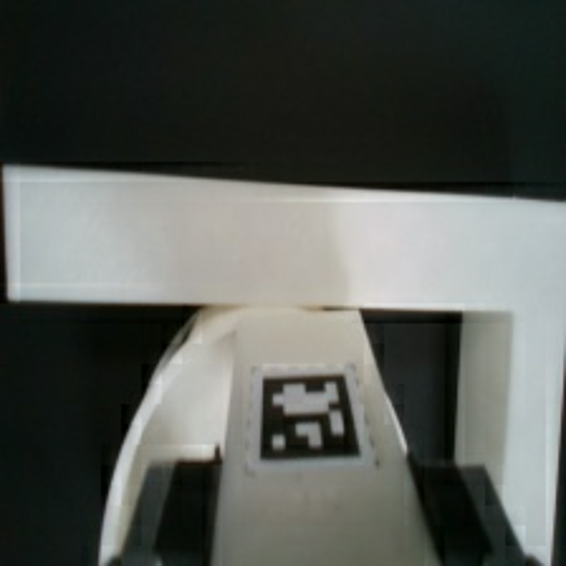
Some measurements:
* **depth reading for the surface at (526, 541) (millimetres):** 136
* **depth reading for the surface at (84, 137) (millimetres):** 135
* **depth reading for the surface at (127, 54) (millimetres):** 135
* **depth reading for the surface at (26, 458) (millimetres):** 140
